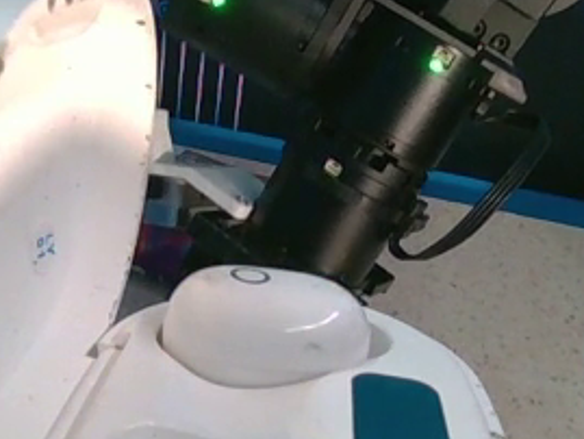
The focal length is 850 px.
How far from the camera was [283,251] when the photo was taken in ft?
1.096

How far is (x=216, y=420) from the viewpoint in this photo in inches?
2.67

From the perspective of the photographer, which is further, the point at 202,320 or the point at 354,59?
the point at 354,59

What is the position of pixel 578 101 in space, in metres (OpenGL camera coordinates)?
(0.232, 0.096, -0.690)

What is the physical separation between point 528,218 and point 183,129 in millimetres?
309

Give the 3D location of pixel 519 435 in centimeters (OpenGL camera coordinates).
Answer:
(11.5, -10.9, -43.3)

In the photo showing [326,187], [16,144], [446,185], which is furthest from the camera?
[446,185]

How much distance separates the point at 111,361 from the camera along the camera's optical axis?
0.076m

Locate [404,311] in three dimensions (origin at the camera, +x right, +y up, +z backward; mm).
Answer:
(69, -56, -520)

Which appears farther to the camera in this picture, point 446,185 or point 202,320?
point 446,185

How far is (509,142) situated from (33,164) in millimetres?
680

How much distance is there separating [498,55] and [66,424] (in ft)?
0.854

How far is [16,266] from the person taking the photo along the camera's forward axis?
0.237ft

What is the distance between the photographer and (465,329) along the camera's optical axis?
0.511m

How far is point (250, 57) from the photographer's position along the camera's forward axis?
1.040 ft

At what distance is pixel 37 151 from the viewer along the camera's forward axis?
0.240 ft

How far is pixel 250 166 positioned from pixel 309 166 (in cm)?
34.9

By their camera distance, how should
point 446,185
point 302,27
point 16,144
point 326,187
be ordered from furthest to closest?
1. point 446,185
2. point 326,187
3. point 302,27
4. point 16,144

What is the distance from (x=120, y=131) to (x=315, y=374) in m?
0.033

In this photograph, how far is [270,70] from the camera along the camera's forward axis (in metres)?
0.320

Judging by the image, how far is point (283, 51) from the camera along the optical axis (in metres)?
0.313

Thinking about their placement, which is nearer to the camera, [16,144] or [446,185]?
[16,144]

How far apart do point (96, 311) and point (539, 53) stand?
646 mm
